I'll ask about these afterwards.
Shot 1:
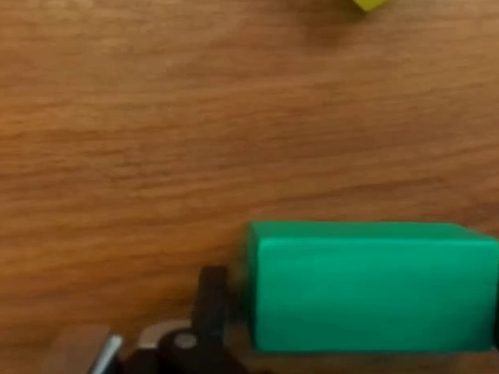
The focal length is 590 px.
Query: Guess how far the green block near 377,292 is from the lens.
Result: approx. 0.138 m
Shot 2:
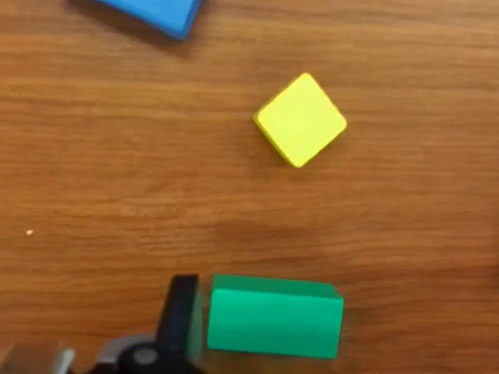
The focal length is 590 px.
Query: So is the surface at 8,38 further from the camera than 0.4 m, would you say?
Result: no
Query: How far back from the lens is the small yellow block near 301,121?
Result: approx. 0.249 m
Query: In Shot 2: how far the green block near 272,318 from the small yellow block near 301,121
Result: approx. 0.084 m
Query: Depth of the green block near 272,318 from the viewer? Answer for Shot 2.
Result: approx. 0.246 m
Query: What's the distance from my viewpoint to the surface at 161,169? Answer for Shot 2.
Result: approx. 0.280 m
